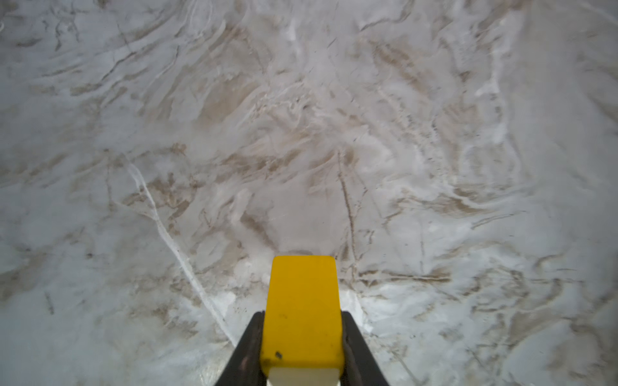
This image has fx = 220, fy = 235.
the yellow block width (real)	0.030 m
